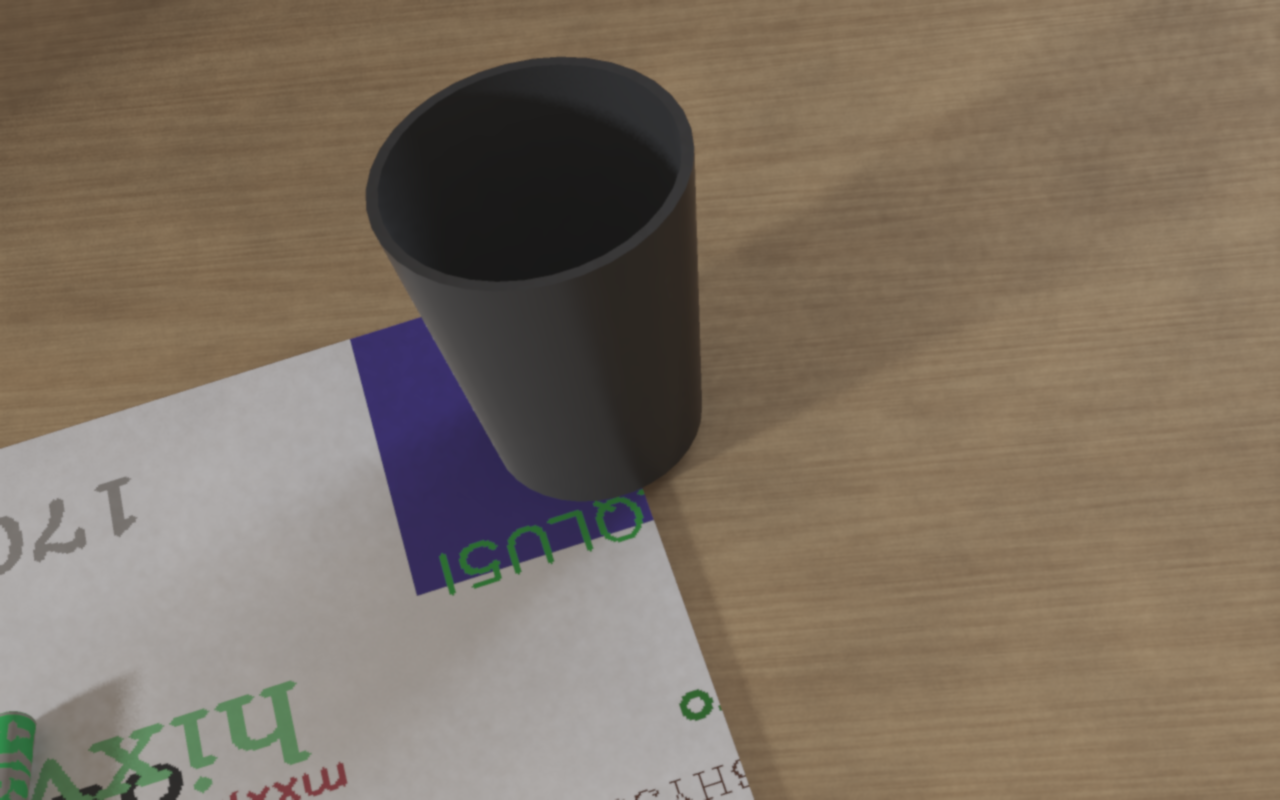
(1) Say the depth of the spot at <572, 411>. Reply in plain English.
Solution: The range from the camera to the spot at <572, 411> is 59.8cm.
(2) What's the range from the camera to the cup at <543, 205>? Reply in plain English.
Solution: The camera sees the cup at <543, 205> at a depth of 63.4cm.
(3) At what distance from the camera does the spot at <611, 292> appear? Reply in plain English.
Solution: The camera is separated from the spot at <611, 292> by 56.5cm.
(4) The spot at <139, 191> — depth? Reply in plain English.
Solution: From where the picture was taken, the spot at <139, 191> is about 74.7cm away.
(5) The spot at <465, 323> is how far from the camera? Reply in plain English.
Solution: In this image, the depth of the spot at <465, 323> is roughly 57.3cm.
(6) What's the z-distance of the spot at <572, 63> from the camera? Reply in plain English.
Solution: The picture puts the spot at <572, 63> at a depth of 60.5cm.
